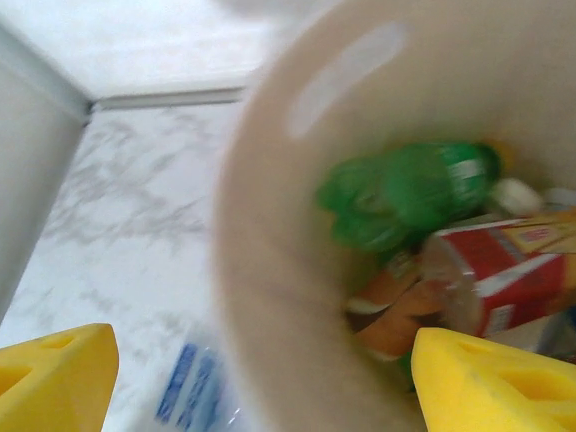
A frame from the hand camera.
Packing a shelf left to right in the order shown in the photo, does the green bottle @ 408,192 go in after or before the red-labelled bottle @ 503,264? before
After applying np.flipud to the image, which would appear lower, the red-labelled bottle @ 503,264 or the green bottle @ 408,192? the green bottle
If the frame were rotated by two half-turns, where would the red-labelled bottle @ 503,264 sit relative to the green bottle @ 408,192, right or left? right
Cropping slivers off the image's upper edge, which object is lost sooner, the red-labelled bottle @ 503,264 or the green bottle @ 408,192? the green bottle
